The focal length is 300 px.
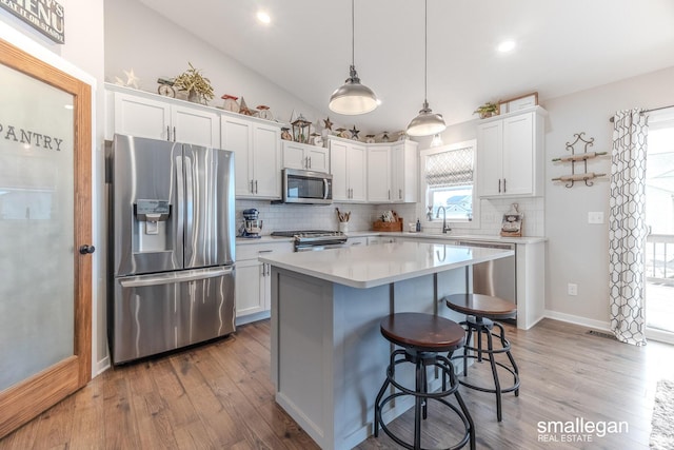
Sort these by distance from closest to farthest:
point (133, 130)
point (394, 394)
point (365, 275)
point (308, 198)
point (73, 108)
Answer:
point (365, 275) → point (394, 394) → point (73, 108) → point (133, 130) → point (308, 198)

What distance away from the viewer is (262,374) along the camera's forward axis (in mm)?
2252

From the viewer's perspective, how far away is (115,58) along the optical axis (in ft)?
10.2

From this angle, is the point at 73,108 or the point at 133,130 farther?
the point at 133,130

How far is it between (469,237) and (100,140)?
12.3ft

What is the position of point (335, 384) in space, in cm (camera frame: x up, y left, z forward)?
(-77, 1, 144)

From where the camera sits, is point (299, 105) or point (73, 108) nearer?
point (73, 108)

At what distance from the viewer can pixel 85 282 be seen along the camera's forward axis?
2104 mm

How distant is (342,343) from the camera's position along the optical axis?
1.48 meters

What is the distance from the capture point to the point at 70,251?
2.04 m

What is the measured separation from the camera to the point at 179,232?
8.45ft

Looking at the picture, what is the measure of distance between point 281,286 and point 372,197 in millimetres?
3321

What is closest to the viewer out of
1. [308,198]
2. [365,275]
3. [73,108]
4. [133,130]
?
[365,275]

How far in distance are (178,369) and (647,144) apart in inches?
182

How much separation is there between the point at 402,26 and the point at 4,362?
3.94 metres

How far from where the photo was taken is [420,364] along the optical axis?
1.45 m

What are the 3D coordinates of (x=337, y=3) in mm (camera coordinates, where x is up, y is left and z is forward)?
(2094, -5, 2799)

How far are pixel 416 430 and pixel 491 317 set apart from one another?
0.79 m

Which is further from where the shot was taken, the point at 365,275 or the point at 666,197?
the point at 666,197

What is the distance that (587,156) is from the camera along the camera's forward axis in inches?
123

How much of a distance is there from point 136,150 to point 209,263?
3.67 feet

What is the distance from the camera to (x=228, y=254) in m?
2.88

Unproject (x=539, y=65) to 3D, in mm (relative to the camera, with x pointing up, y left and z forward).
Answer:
(1631, -2079, 3031)
